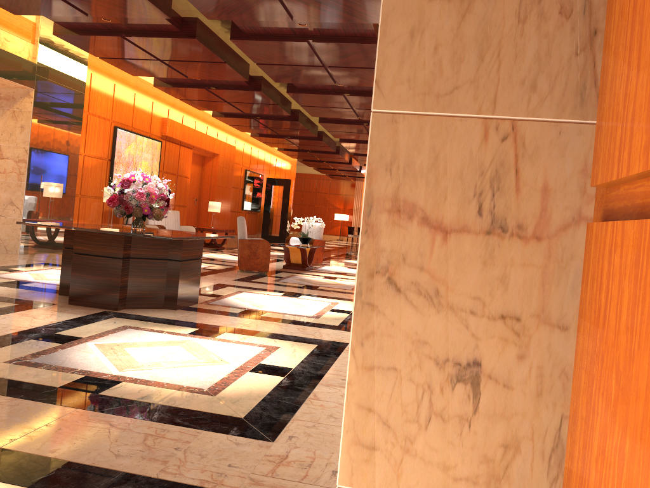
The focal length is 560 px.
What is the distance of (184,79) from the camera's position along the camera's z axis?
10.3 metres

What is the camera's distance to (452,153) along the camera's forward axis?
2.84 ft

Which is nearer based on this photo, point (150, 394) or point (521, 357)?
point (521, 357)

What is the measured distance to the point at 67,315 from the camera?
191 inches

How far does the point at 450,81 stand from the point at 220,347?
12.1 ft

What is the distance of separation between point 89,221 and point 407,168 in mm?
11358

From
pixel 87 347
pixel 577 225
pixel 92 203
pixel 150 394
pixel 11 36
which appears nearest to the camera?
pixel 577 225

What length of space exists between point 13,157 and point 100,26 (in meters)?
3.12

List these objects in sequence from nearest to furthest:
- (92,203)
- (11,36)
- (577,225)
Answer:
(577,225) < (11,36) < (92,203)

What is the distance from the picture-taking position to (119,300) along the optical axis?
527 cm

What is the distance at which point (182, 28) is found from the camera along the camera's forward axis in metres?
7.56

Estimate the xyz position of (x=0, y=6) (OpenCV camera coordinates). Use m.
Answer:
(-3.99, -2.65, 6.92)

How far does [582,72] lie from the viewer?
83 centimetres

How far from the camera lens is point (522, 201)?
845 millimetres

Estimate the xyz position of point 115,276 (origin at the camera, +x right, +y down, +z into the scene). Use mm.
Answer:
(-1963, 511, 5264)

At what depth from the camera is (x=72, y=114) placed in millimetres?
10274

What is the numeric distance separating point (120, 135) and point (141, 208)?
22.2ft

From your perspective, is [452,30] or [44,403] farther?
[44,403]

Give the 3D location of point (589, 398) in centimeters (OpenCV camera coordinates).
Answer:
(33, 22, 70)

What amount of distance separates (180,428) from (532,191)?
224cm

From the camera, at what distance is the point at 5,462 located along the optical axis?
211 cm

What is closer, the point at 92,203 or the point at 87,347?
the point at 87,347

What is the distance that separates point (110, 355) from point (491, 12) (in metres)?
3.53
